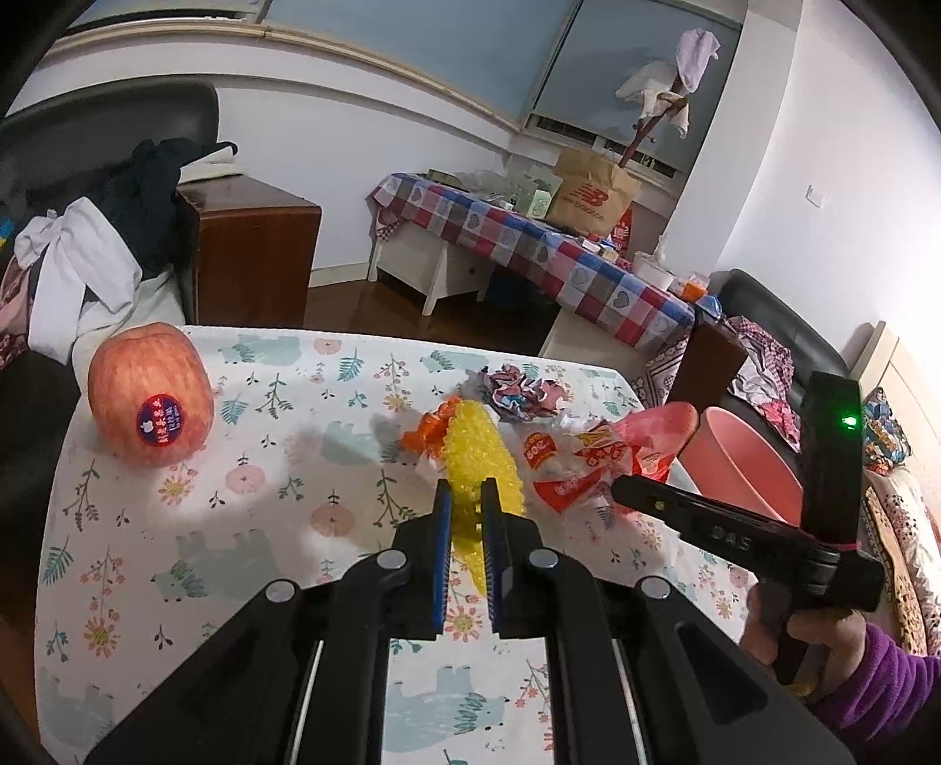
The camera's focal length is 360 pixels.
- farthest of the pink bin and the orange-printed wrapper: The pink bin
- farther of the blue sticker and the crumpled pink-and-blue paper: The crumpled pink-and-blue paper
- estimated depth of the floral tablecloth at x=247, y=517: 157 mm
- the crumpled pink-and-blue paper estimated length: 67 mm
